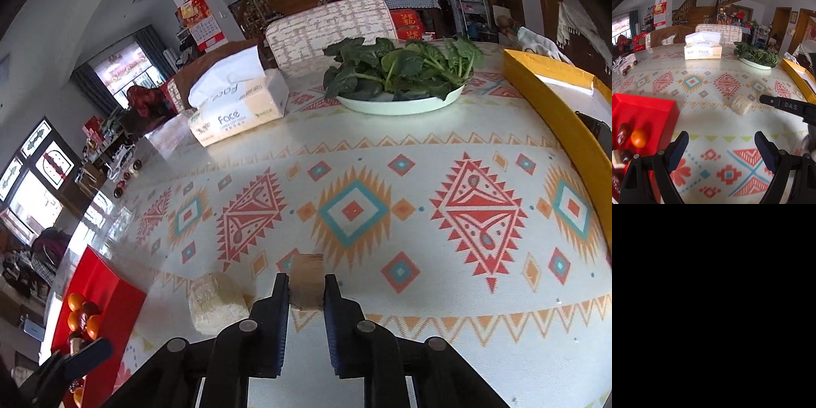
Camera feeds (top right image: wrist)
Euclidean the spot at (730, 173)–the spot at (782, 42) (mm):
3410
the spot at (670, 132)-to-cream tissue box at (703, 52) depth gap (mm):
174
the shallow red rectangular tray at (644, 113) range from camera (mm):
172
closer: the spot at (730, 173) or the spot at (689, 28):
spot at (730, 173)
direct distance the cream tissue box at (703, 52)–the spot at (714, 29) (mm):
557
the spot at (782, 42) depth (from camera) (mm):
1984
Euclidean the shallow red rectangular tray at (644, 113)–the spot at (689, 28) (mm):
809
